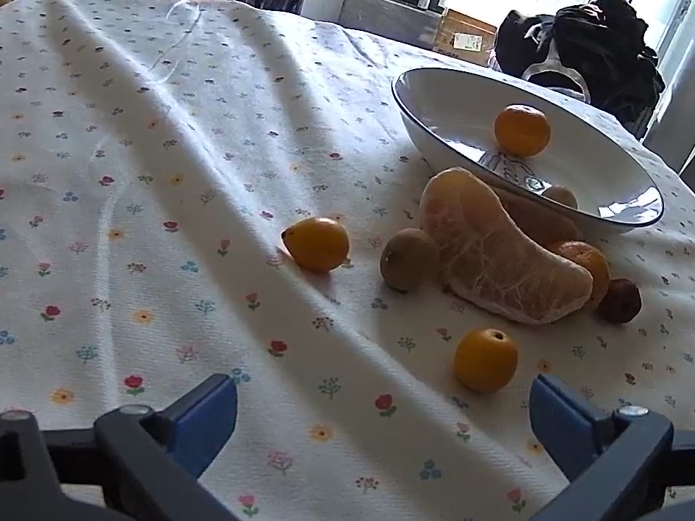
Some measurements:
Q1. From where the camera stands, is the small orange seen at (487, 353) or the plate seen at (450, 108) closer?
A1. small orange

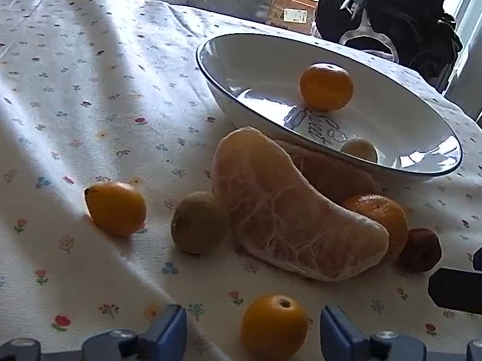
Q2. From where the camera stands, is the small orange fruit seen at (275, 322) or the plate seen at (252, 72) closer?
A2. small orange fruit

